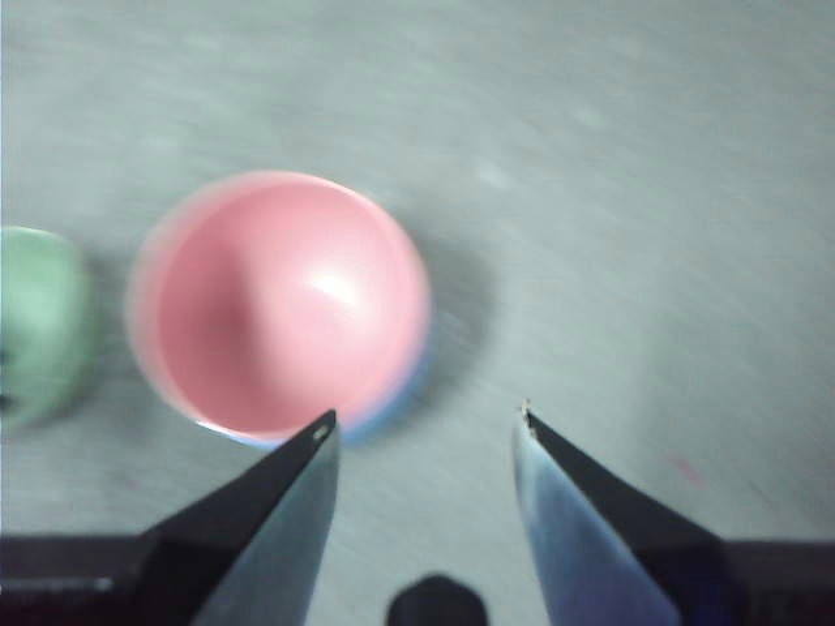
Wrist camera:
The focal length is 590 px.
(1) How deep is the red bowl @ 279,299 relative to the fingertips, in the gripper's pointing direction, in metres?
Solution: 0.267
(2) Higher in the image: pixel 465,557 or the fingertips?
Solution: the fingertips
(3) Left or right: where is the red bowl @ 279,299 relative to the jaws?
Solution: left
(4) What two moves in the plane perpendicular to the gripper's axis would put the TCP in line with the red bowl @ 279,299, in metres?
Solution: 0.100 to the left, then 0.063 down
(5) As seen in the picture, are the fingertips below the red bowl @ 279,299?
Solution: yes
